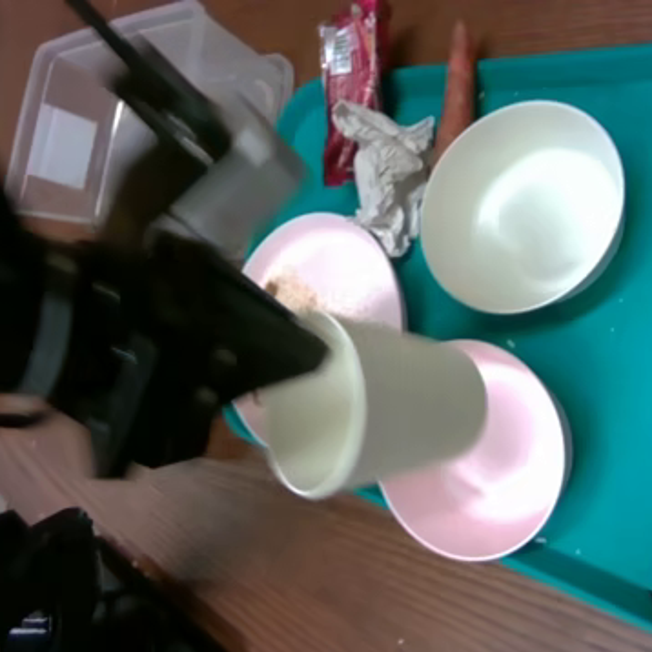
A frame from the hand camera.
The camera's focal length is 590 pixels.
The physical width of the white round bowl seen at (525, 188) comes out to 11cm.
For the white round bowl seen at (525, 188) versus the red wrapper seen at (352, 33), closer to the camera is the white round bowl.
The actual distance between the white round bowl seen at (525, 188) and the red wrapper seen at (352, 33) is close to 19cm.
